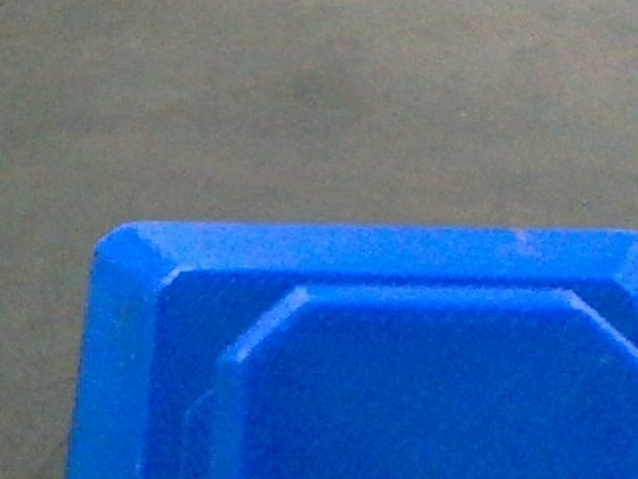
Prompt: nearer the camera? the spot at pixel column 22, row 374 or the spot at pixel column 439, row 16
Answer in a sentence.
Response: The spot at pixel column 22, row 374 is the nearer one.

Prompt: From the camera, how far is the spot at pixel column 539, row 122? Tell me briefly.
Response: Estimated at 28.1 inches.

Prompt: Could you estimate how far the spot at pixel column 318, row 100 is from the camera? Answer in a sentence.
Response: It's 28.5 inches away.

